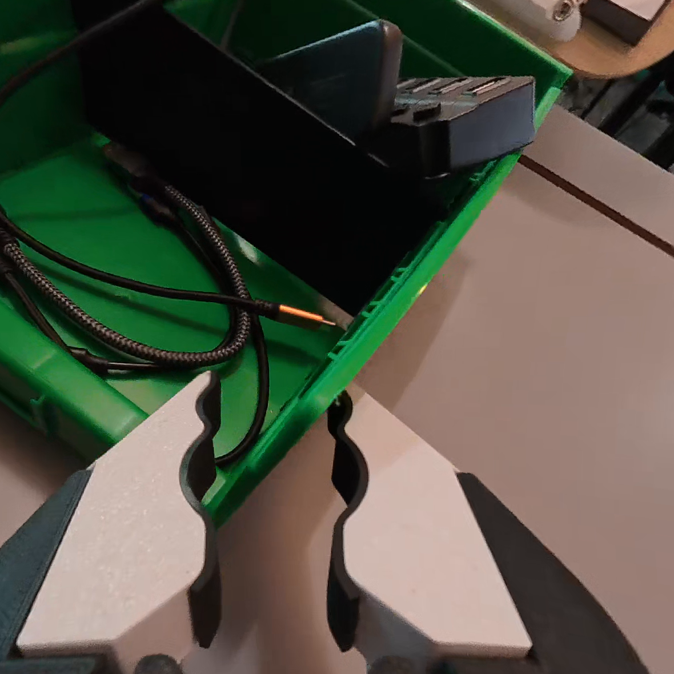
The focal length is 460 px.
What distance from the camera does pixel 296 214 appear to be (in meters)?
0.229

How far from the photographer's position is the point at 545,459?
25.7 centimetres

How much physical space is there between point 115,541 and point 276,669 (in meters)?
0.112

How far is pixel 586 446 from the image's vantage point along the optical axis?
10.83 inches

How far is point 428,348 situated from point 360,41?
0.147 m

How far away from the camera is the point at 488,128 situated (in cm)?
19.5

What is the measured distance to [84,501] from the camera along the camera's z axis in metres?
0.075

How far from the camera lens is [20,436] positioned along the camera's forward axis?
0.511ft

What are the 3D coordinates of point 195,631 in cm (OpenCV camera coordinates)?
(-2.3, 4.7, 6.4)

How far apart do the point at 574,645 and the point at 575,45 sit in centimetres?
40.7

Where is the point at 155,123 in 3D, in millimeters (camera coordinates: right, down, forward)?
(-91, -101, 237)

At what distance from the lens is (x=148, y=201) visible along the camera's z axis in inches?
9.59

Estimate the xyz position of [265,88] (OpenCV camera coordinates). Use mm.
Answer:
(-31, -96, 205)

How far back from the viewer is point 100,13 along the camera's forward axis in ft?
0.724

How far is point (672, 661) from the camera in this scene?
0.684 feet
